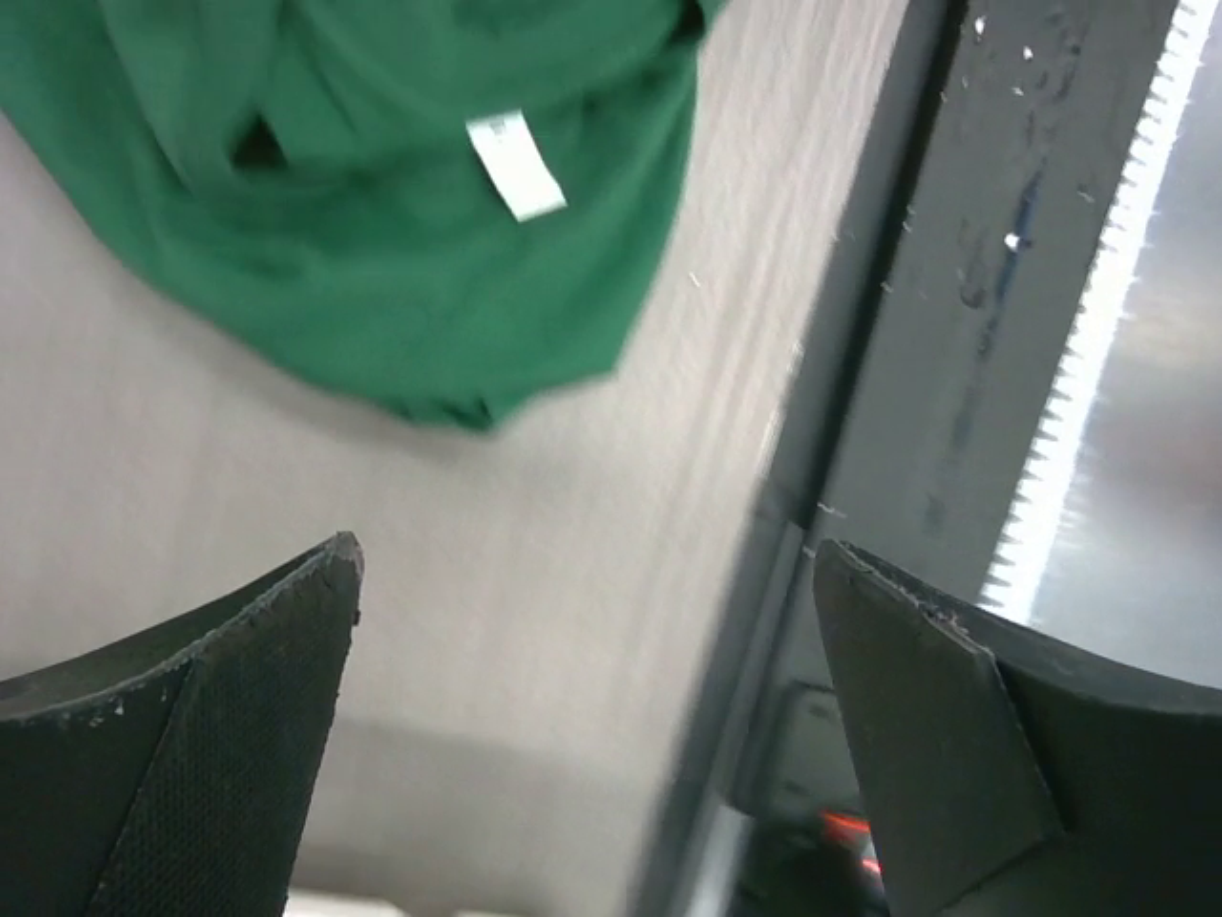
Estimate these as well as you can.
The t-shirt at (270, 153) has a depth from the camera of 0.232m.
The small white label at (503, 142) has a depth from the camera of 0.271m.
